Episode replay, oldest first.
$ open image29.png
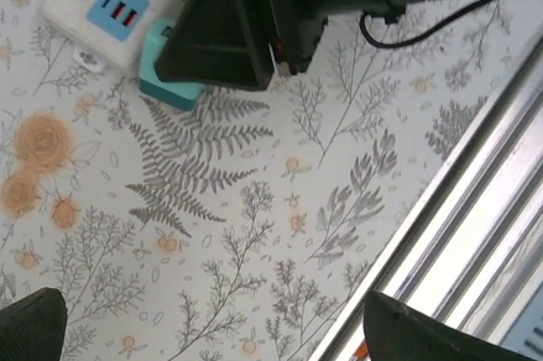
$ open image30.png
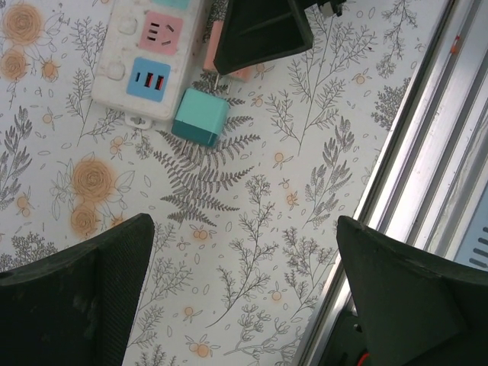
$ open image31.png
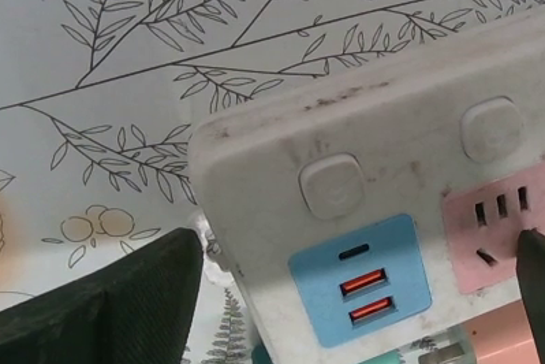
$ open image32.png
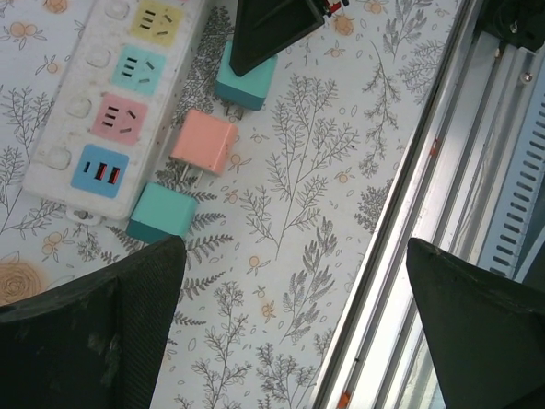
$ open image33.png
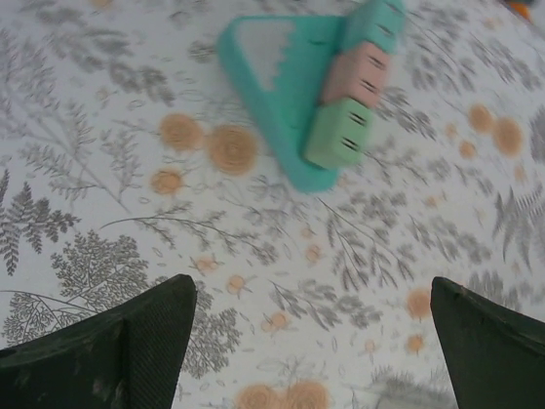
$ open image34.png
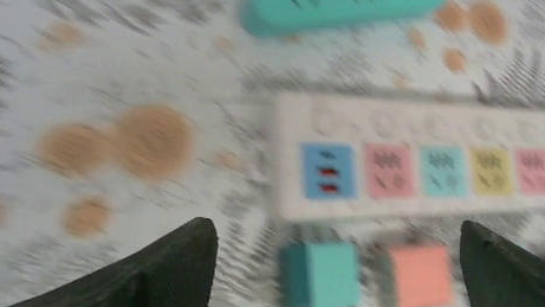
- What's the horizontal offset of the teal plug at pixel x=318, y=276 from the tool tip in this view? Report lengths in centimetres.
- Left by 1 centimeter.
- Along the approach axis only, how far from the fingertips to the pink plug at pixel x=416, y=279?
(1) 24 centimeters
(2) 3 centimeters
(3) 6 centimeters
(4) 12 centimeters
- (3) 6 centimeters
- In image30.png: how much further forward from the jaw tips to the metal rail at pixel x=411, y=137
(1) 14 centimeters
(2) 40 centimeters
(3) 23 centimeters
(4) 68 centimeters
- (1) 14 centimeters
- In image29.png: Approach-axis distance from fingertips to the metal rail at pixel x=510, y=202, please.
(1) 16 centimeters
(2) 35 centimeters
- (1) 16 centimeters
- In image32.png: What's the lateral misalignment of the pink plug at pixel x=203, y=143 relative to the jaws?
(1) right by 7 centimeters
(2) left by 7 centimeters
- (2) left by 7 centimeters
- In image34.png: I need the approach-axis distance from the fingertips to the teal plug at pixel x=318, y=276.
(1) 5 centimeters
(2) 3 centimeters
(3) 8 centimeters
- (1) 5 centimeters
